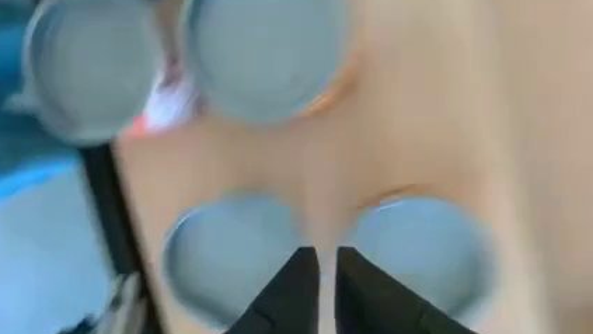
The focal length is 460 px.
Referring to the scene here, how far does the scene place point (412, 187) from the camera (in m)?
0.218

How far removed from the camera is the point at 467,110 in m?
0.208

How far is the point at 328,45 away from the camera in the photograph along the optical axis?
0.164m

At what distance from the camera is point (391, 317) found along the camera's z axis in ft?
0.240

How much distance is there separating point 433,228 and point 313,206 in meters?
0.061

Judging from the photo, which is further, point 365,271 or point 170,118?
point 170,118

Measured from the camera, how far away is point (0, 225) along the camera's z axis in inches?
52.83

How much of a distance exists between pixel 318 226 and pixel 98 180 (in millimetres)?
151

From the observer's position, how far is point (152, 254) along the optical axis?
0.853ft

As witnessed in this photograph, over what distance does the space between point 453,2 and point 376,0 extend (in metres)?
0.034

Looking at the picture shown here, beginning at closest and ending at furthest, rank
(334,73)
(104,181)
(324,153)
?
(334,73), (324,153), (104,181)

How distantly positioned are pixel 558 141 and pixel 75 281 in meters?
1.348

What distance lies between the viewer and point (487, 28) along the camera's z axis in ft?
0.793

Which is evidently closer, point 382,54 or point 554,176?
point 382,54

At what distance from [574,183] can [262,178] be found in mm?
164

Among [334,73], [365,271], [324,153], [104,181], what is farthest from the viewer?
[104,181]

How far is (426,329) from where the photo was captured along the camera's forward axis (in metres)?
0.066

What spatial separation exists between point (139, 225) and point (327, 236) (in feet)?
0.360

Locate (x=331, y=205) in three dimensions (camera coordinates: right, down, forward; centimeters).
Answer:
(1.8, 2.0, 23.0)

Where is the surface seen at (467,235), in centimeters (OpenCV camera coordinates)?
(7.6, 3.0, 20.1)

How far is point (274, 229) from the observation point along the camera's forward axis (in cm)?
21.3

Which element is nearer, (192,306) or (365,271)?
(365,271)

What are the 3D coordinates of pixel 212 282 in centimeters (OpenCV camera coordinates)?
(-4.1, 5.6, 21.7)
